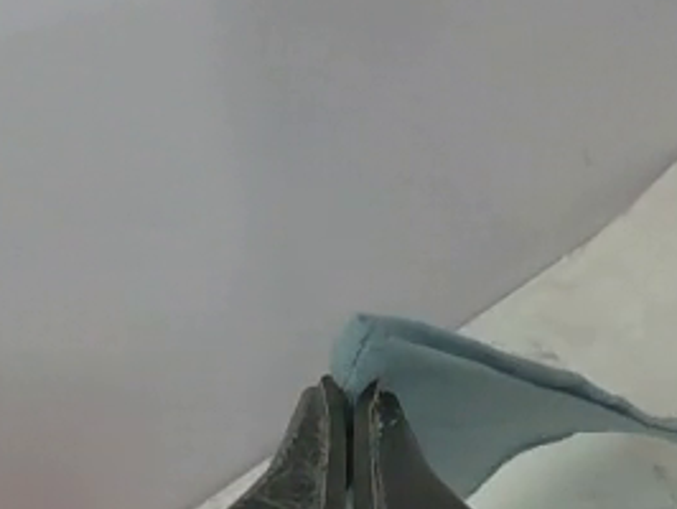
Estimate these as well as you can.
How far are the spot at pixel <540, 189> and the spot at pixel <431, 24> from each other (cm)?
18.8

how far away is the spot at pixel <423, 507> from the camera in this shot
Measure in cm.
9.6

the spot at pixel <352, 80> further from lens than the spot at pixel <225, 395>
nope

I'd like the distance from the camera to the spot at pixel <431, 24>. Measure in cm.
69.6

